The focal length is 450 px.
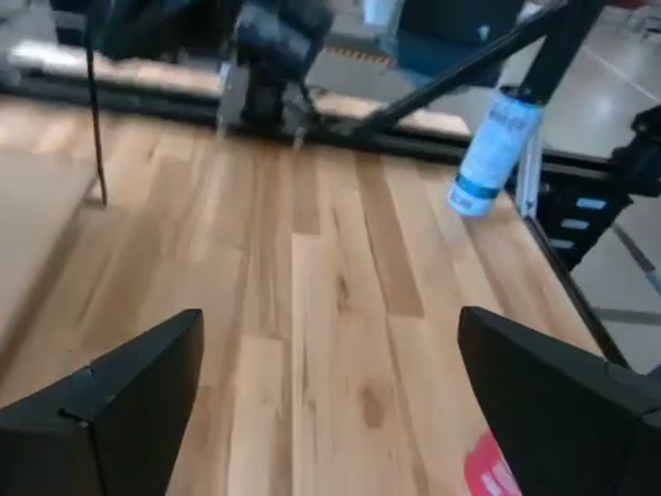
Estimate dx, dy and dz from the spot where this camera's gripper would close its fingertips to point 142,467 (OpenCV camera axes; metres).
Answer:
(-0.032, 0.016, -0.039)

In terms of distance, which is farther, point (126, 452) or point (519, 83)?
point (519, 83)

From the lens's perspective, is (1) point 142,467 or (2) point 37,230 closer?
(1) point 142,467

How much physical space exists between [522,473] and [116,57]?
0.242 metres

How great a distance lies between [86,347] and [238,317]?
0.415 feet

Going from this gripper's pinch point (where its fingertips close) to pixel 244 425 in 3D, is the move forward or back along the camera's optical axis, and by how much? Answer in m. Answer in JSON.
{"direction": "forward", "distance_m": 0.214}

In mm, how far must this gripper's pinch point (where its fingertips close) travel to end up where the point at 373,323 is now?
323

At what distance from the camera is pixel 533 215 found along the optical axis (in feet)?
2.067

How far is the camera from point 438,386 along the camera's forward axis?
39.0cm

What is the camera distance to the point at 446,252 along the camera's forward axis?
0.532 metres

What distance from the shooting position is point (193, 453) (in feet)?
0.983

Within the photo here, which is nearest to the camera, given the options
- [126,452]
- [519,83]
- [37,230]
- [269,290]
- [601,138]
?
[126,452]

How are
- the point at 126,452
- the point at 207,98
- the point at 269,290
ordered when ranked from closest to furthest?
the point at 126,452 → the point at 269,290 → the point at 207,98

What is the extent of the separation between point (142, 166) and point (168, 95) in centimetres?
16.9

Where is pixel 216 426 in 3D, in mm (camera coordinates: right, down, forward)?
(-83, 130, 317)

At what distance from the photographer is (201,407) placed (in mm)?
326

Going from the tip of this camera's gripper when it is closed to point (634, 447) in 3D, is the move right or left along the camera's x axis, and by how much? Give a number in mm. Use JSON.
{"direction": "right", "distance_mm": 39}

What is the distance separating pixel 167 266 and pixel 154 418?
36.7 cm

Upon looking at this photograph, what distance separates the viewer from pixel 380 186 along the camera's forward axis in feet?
1.993

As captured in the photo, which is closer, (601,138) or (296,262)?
(296,262)

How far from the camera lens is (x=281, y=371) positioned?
1.196ft

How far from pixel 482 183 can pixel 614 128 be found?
3304 mm

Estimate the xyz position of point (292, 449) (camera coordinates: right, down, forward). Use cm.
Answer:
(-2.8, 14.6, 31.9)

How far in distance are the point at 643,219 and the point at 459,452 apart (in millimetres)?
2551

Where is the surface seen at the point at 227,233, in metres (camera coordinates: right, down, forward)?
(-0.111, -0.015, 0.472)

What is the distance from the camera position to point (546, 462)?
0.261ft

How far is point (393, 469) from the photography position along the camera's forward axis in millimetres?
327
